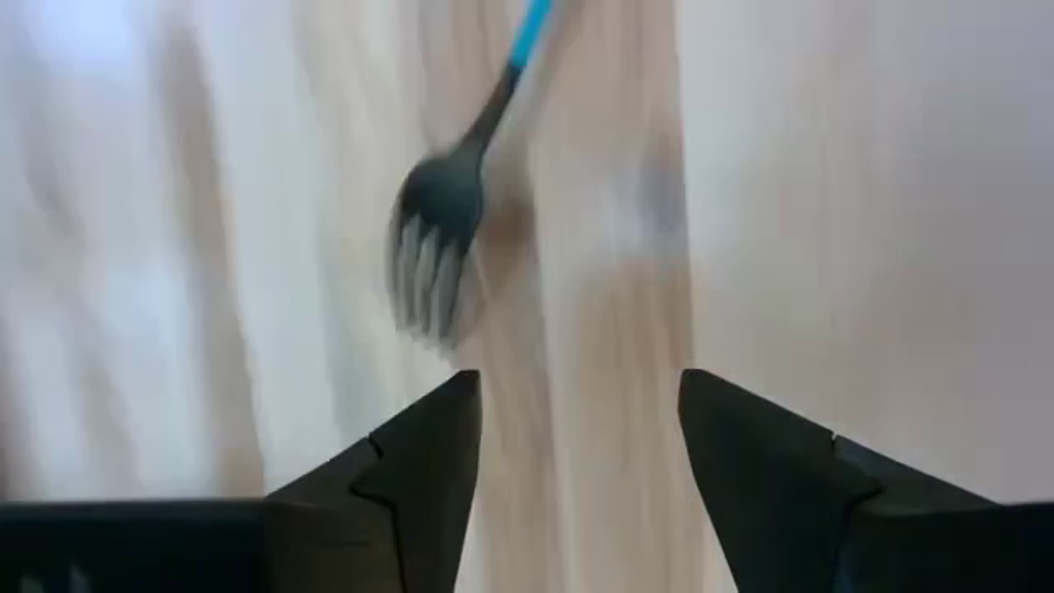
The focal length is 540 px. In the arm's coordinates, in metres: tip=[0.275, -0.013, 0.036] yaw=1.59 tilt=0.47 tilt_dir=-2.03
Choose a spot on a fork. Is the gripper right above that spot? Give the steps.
Fork: at (440, 223)
Where the gripper would land: (636, 348)
Error right in the image ≈ -0.058 m
Error up in the image ≈ 0.035 m
Image right, in the arm's axes = (cos(yaw), sin(yaw)) = (cos(1.59), sin(1.59)) = (-0.019, 1.000)
Image up, in the arm's axes = (-sin(yaw), cos(yaw)) = (-1.000, -0.019)
Move = error right * image right + error up * image up = -0.058 * (-0.019, 1.000) + 0.035 * (-1.000, -0.019) = (-0.034, -0.059) m
New position = tip + move = (0.275, -0.013) + (-0.034, -0.059) = (0.241, -0.072) m
Distance to move = sqrt((-0.034)^2 + (-0.059)^2) = 0.068 m
Lined up (within 0.02 m)? 0.068 >= 0.02, so no
